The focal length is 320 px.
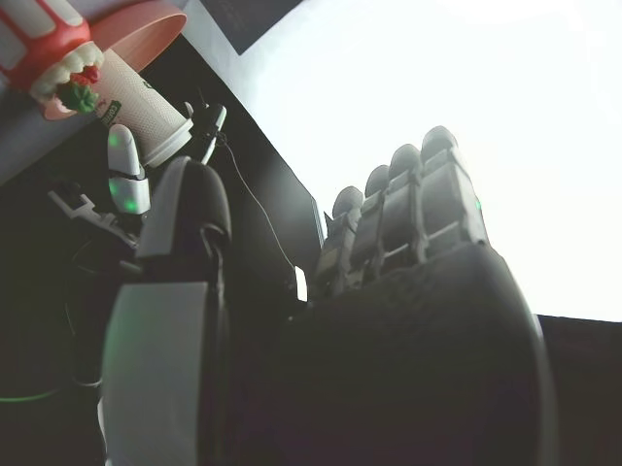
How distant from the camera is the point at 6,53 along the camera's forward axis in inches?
7.07
